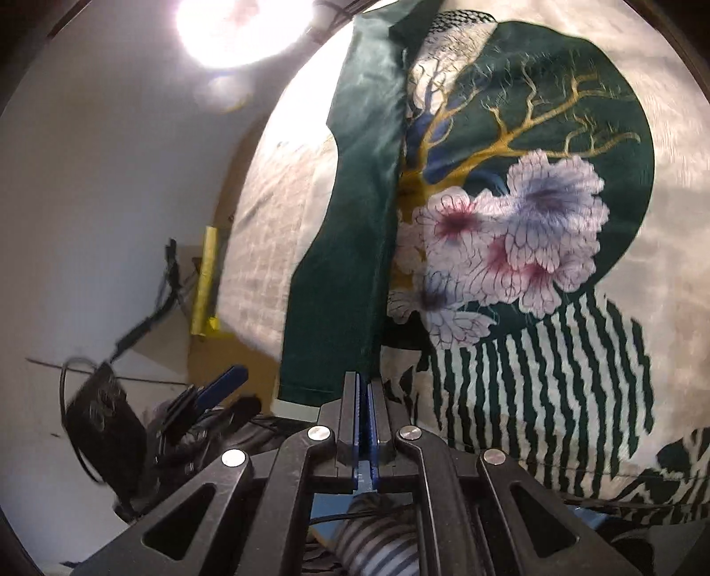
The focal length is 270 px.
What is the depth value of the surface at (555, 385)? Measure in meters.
0.08 meters.

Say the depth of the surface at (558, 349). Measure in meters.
0.08 meters.

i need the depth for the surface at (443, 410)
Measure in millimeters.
114 millimeters.

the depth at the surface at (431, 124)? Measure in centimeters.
14 centimeters.

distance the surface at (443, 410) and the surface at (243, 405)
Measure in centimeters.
13 centimeters.

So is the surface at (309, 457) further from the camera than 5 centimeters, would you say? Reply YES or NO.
YES.

